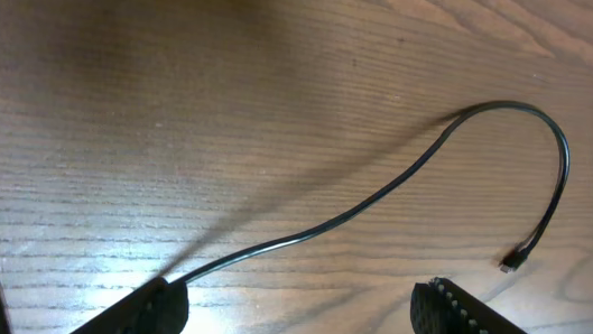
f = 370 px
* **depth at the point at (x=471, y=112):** 26.2 centimeters
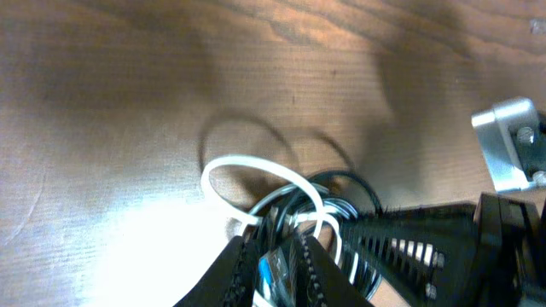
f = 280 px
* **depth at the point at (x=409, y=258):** 15.8 centimeters
